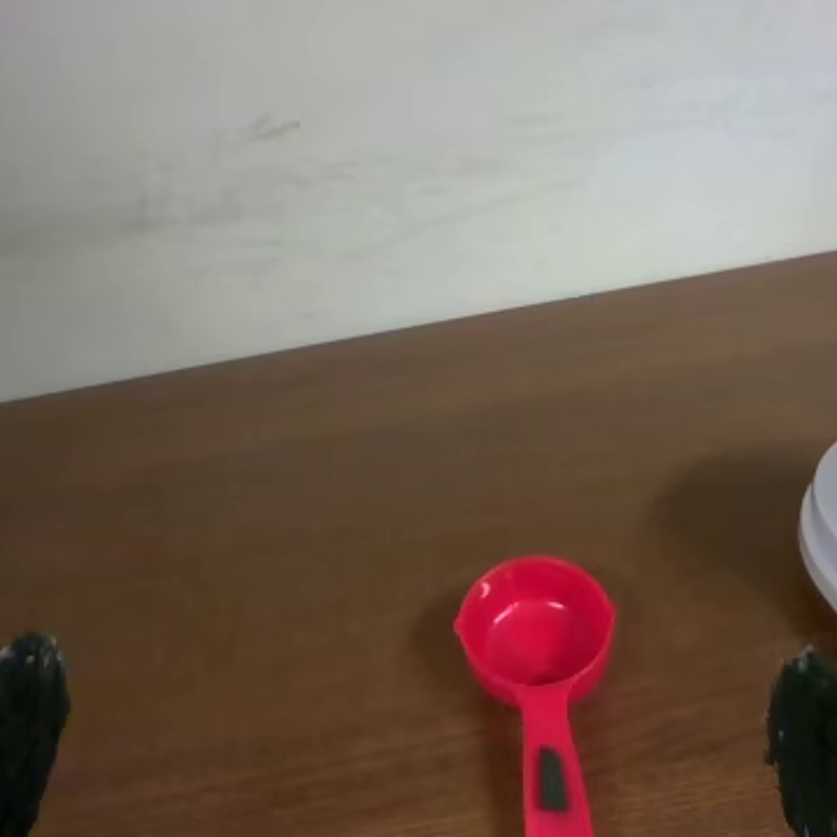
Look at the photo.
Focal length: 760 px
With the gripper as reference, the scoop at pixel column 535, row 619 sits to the right.
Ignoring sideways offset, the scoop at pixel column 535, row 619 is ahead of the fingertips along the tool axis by 16.9 cm.
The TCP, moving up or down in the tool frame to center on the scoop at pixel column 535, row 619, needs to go 13.5 cm down.
